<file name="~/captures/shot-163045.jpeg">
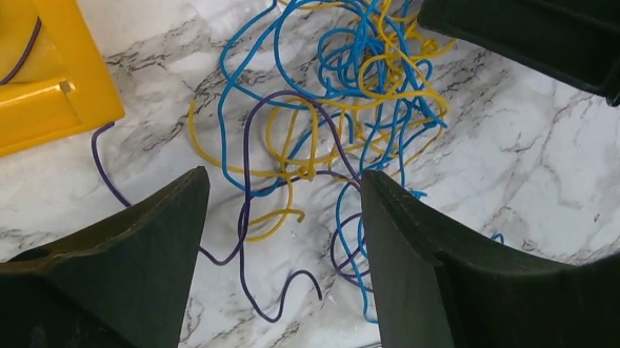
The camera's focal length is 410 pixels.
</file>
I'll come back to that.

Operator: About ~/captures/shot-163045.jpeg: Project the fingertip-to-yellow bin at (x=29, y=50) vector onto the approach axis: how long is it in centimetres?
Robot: About 4.9 centimetres.
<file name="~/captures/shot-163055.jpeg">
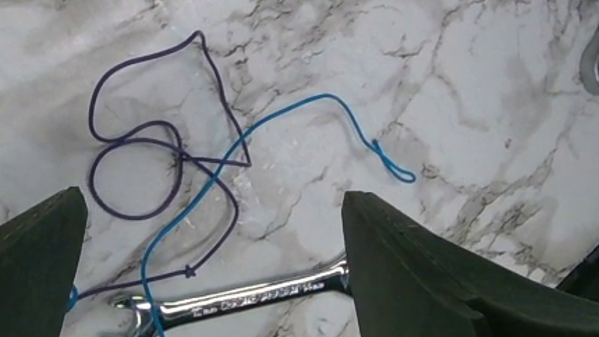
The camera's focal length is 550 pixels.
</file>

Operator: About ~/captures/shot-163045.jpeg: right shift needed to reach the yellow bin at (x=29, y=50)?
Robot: No.
